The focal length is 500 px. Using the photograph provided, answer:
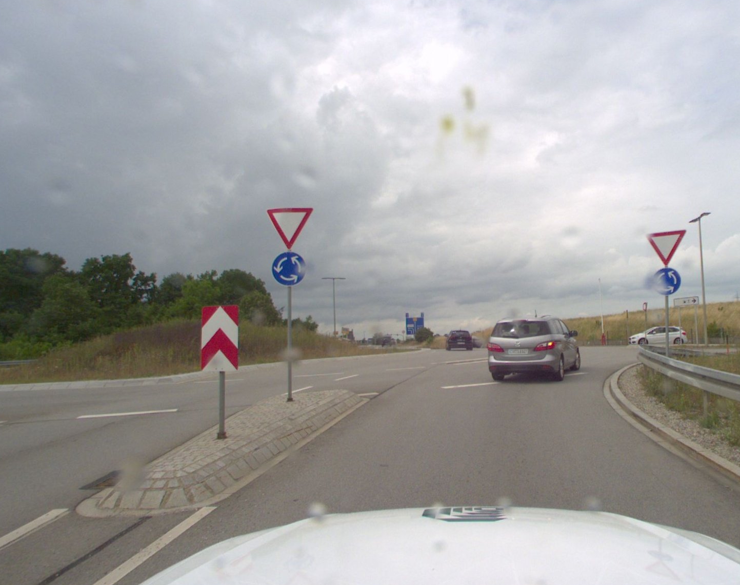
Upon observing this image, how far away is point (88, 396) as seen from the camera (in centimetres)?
1326

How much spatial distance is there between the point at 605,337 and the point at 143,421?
40118 millimetres

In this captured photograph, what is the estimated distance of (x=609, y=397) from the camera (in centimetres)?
846

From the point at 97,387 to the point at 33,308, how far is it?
5743cm

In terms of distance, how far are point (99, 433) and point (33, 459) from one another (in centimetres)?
149

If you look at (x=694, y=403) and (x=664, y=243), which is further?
(x=664, y=243)

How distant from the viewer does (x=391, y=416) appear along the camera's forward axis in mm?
7885

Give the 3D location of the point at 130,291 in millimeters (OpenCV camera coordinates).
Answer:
(-31214, 100, 74182)

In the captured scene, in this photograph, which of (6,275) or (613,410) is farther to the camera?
(6,275)

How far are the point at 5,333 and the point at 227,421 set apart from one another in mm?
65204

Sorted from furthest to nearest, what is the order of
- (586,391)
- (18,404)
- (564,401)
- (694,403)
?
(18,404), (586,391), (564,401), (694,403)

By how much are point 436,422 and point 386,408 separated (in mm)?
1511

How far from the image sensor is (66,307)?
55.4 meters

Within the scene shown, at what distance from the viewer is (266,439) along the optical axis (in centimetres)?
615

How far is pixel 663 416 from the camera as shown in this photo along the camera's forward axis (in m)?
6.46

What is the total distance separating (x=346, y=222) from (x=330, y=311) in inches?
61.4

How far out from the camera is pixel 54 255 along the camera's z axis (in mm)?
70814

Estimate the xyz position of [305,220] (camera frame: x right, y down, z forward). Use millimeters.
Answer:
(-1006, -1211, 8966)

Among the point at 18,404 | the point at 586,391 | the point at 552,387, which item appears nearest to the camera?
the point at 586,391

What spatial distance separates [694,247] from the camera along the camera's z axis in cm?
934

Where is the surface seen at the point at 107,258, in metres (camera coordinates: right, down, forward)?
(-34.53, -4.27, 75.73)

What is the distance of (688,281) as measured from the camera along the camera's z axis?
980 cm
